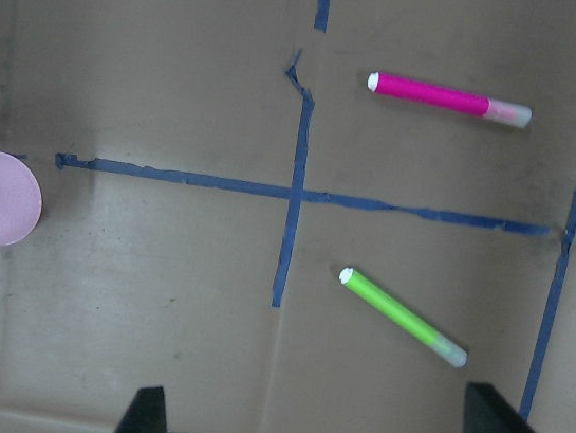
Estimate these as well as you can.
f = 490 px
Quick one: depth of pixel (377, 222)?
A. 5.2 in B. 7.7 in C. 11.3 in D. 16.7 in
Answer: D
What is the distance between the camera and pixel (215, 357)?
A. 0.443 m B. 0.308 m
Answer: A
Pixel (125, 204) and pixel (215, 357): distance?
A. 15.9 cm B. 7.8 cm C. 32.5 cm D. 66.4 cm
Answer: A
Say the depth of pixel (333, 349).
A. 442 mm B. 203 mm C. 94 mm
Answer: A
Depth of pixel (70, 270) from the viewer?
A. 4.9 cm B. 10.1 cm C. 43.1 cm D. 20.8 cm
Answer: C
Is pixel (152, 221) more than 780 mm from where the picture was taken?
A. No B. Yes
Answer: A
